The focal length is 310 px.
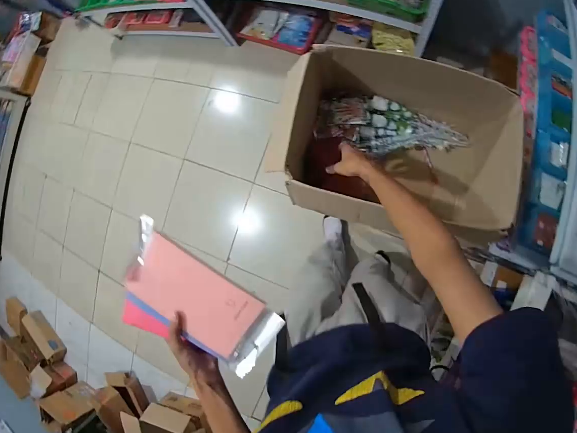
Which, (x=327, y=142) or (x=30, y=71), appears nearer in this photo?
(x=327, y=142)

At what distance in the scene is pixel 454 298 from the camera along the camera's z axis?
28.9 cm

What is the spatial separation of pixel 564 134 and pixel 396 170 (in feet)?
1.878

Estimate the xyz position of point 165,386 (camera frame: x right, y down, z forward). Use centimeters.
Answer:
(-71.1, 97.6, 150.4)

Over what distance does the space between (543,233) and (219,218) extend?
4.394 feet

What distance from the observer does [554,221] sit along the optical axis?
626 mm

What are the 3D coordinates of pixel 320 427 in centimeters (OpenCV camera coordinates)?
(3.6, 22.4, 27.7)

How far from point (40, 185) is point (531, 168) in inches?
106.59

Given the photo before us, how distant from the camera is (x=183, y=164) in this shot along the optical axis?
153.5 cm

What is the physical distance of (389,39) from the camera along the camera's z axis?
3.573ft

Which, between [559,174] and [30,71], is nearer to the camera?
[559,174]

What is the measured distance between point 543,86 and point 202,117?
4.930 feet

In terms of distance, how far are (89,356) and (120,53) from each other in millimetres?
1964

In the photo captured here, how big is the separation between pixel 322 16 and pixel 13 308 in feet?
9.422

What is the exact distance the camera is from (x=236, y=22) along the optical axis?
51.85 inches

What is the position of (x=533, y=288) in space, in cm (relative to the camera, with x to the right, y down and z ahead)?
(59.7, 16.2, 56.8)

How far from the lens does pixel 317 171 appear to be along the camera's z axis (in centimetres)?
83.6

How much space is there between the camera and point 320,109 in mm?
823

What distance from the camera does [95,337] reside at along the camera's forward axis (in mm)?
1550

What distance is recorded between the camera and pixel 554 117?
60.6 cm
